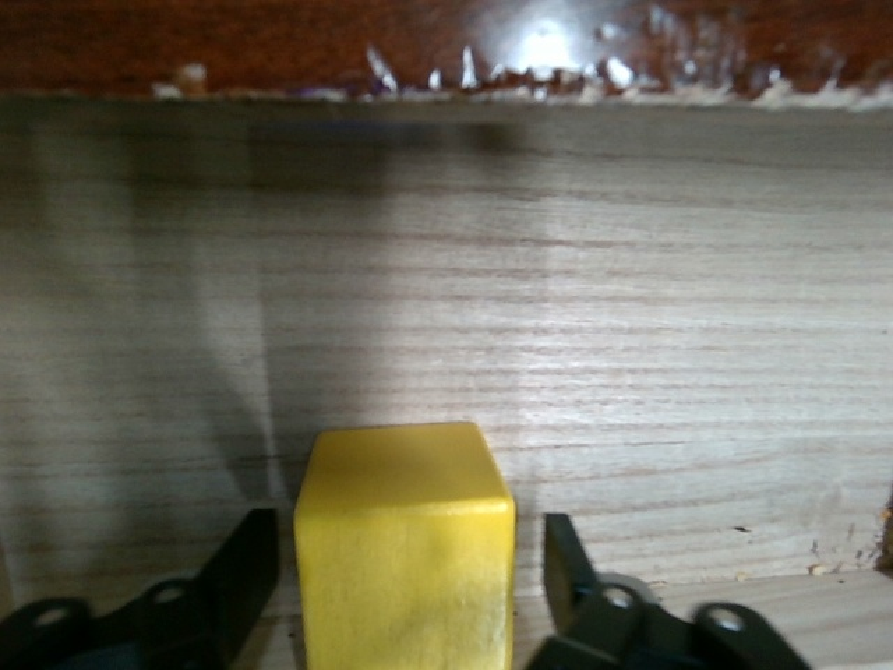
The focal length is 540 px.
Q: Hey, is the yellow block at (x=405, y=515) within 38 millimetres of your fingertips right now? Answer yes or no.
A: No
